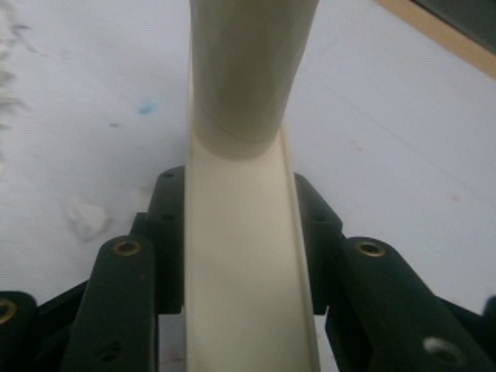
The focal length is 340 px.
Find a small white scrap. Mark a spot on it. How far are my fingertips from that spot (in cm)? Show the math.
Where the fingertips would meet: pixel (227, 205), depth ≈ 11.2 cm
Small white scrap: pixel (89, 219), depth ≈ 15.8 cm
Ahead = object depth - fingertip depth = 15.8 - 11.2 = 4.6 cm
Right of the fingertips ≈ -6.1 cm
Down from the fingertips ≈ 0.9 cm
Distance = √(ahead² + right² + down²) = √(4.6² + (-6.1)² + 0.9²) = 7.7 cm
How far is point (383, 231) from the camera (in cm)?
19.5
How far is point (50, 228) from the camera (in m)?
0.152
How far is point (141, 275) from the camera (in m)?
0.064
